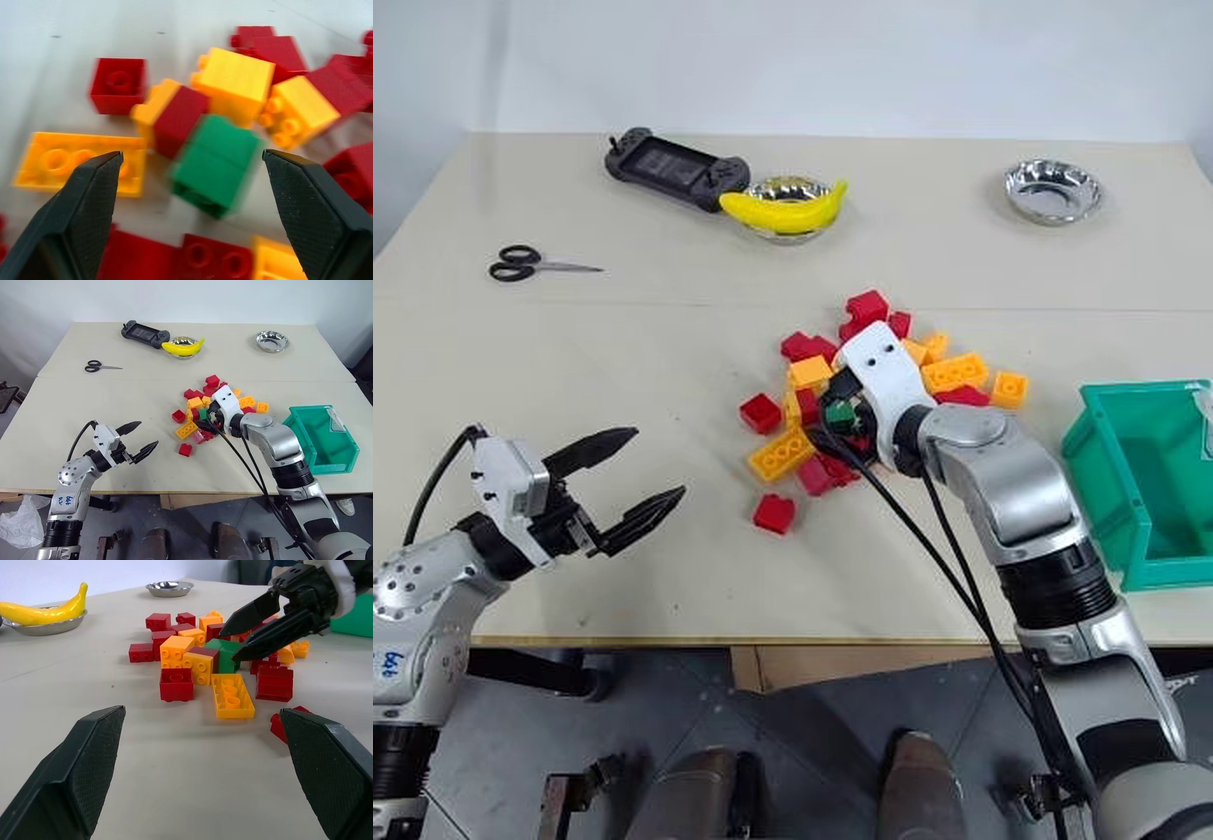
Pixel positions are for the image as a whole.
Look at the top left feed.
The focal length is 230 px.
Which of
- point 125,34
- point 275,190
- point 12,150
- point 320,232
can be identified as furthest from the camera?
point 125,34

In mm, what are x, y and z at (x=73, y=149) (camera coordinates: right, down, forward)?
(-58, 5, 122)

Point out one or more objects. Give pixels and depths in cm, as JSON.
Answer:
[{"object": "green block", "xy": [215, 165], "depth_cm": 10.2}]

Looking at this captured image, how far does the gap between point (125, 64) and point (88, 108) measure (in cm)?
3.7

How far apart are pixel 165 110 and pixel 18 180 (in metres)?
0.08

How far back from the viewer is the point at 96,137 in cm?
12.0

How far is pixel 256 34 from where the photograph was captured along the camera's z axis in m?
0.17

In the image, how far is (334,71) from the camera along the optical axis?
0.453 ft

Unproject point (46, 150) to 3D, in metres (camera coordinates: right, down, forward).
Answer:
(-0.072, 0.006, 0.120)

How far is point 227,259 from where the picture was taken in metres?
0.09

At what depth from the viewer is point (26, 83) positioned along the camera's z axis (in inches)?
6.08

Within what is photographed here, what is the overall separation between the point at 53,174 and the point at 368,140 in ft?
0.61

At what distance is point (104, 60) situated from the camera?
0.447 ft

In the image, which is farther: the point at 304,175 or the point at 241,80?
the point at 241,80

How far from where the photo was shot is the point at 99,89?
13.2 centimetres

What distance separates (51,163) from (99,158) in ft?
0.14

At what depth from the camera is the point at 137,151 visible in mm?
123
